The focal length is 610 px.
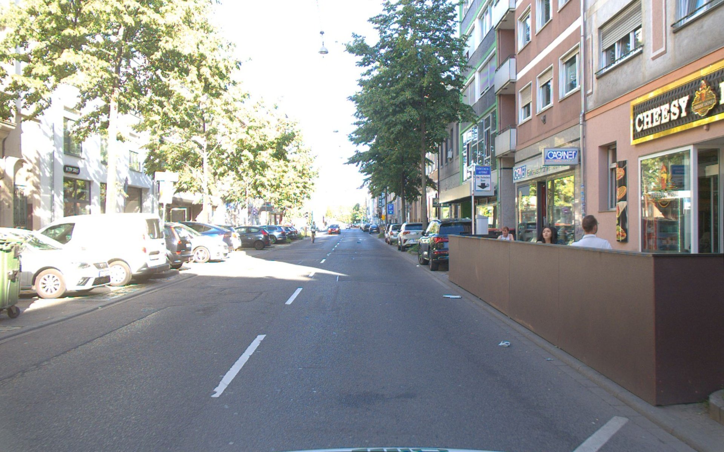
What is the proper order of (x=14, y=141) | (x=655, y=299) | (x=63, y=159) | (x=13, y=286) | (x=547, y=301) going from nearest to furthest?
(x=655, y=299), (x=547, y=301), (x=13, y=286), (x=14, y=141), (x=63, y=159)

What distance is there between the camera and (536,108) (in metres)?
23.0

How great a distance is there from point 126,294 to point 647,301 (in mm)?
11692

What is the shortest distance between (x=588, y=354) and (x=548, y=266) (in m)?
1.66

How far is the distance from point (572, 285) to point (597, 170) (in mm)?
10967

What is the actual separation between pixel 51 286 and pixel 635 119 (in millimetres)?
13779

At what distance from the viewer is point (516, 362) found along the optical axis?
22.8ft

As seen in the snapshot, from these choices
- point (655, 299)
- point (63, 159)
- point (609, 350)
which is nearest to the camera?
point (655, 299)

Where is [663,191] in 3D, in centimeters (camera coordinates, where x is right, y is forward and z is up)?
(661, 1365, 66)

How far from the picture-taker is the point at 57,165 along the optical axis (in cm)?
2529

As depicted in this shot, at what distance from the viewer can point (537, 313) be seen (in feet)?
29.1

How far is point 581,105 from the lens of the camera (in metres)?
18.5

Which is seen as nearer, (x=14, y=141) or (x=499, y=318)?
(x=499, y=318)

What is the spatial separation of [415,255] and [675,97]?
1561 centimetres

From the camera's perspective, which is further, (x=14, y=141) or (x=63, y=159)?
(x=63, y=159)

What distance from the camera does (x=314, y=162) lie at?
208ft

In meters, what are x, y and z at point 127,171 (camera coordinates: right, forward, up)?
(-13.05, 33.03, 2.62)

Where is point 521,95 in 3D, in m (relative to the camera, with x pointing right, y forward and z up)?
(6.39, 25.29, 5.04)

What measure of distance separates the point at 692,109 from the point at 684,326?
8617mm

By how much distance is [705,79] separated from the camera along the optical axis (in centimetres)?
1173

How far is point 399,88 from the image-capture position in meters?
29.0

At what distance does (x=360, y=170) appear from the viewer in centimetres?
4061

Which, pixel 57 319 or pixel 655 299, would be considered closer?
pixel 655 299
